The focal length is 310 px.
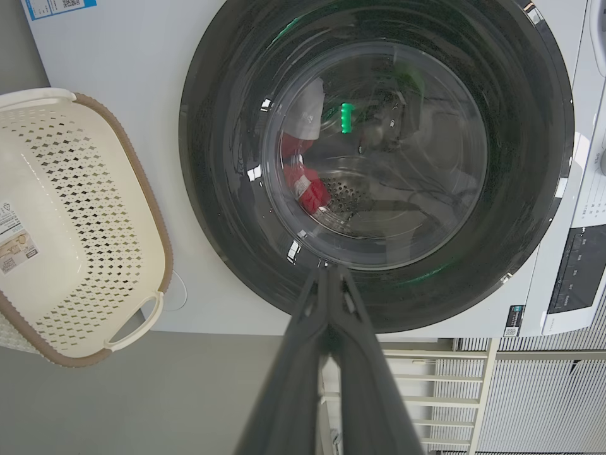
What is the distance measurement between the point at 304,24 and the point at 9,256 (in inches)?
17.71

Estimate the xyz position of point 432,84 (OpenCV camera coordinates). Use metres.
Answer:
(0.156, -0.172, 0.351)

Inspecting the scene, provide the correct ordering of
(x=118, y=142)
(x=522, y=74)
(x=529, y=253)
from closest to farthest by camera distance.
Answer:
(x=522, y=74) → (x=529, y=253) → (x=118, y=142)

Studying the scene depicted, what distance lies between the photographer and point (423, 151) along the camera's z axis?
1.302 ft

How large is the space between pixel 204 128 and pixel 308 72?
143 millimetres

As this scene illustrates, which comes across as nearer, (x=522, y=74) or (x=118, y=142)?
(x=522, y=74)

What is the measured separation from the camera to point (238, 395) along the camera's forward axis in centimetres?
100.1

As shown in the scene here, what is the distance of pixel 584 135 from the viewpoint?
0.316 m

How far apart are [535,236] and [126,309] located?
53.1 centimetres

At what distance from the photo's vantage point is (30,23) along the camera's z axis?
403 millimetres

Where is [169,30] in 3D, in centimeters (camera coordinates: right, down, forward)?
(-15.7, -23.1, 36.7)

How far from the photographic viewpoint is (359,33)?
331 mm

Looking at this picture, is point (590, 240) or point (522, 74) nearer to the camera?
point (522, 74)

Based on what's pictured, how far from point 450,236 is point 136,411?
63.3cm

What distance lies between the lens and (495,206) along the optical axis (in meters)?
0.350

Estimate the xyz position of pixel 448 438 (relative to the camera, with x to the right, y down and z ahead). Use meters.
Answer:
(0.893, 1.305, 1.801)

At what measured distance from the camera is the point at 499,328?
450 mm

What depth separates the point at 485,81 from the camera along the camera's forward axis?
1.008 ft

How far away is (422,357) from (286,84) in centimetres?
164.3

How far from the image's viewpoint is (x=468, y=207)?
1.226 feet

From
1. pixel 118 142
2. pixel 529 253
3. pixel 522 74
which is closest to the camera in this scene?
pixel 522 74

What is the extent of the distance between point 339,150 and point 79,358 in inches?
16.15

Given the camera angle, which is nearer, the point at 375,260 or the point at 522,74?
the point at 522,74
